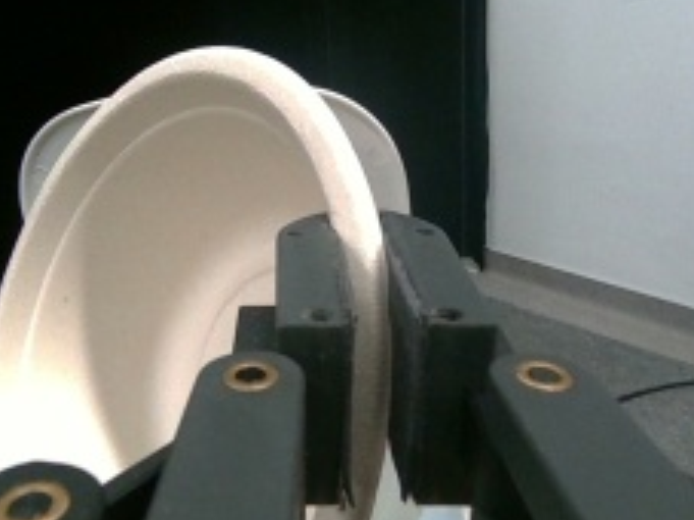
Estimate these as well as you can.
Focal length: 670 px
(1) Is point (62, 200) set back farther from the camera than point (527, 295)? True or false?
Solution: false
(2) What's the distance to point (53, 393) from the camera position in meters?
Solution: 0.19 meters
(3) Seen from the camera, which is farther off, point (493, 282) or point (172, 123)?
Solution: point (493, 282)
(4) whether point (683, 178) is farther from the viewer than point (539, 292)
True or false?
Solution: false
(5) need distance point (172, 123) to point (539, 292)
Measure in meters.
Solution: 1.89 meters
